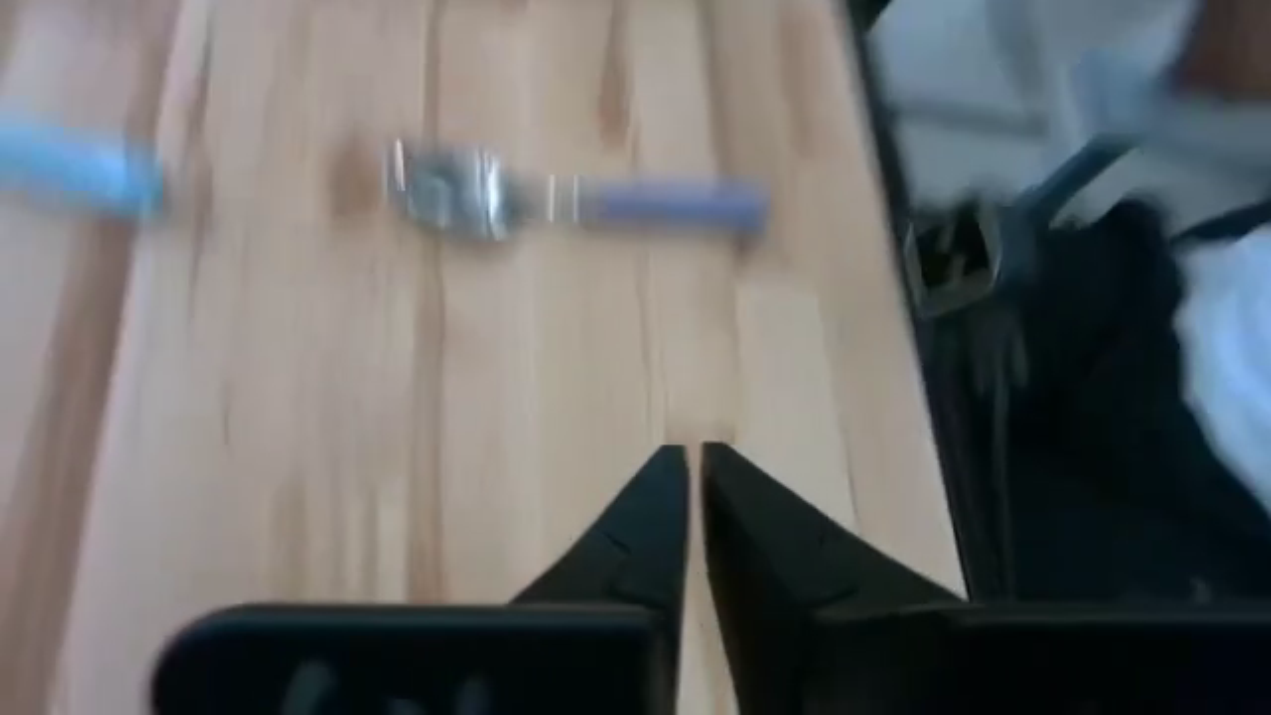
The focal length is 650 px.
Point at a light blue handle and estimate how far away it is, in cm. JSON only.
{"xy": [100, 175], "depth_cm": 20.0}
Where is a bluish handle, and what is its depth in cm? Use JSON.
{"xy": [725, 207], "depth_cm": 29.1}
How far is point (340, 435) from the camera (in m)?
0.209
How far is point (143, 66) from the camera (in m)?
0.225
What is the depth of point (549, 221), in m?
0.259
